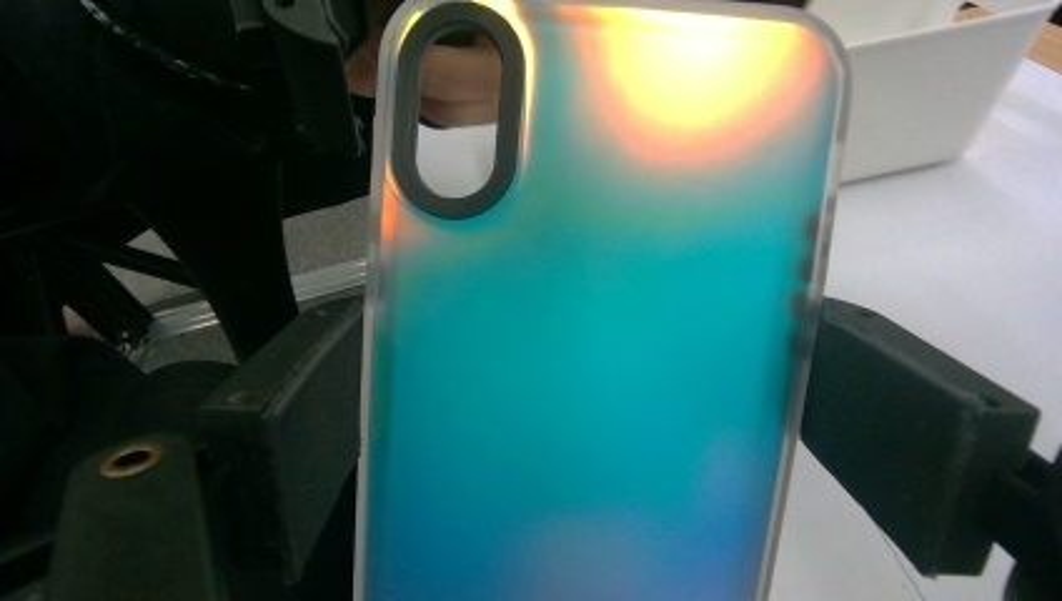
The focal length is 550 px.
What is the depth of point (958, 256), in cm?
29.4
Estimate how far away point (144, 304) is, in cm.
168.9
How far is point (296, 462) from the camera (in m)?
0.061
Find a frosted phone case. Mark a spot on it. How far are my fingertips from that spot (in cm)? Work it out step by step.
Where the fingertips would meet: at (573, 331), depth ≈ 11.2 cm
Frosted phone case: at (594, 294), depth ≈ 7.7 cm
Forward = object depth − fingertip depth = 7.7 − 11.2 = -3.5 cm
Right of the fingertips ≈ 0.0 cm
Down from the fingertips ≈ -0.7 cm
Total distance = √(forward² + right² + down²) = √((-3.5)² + 0.0² + (-0.7)²) = 3.6 cm
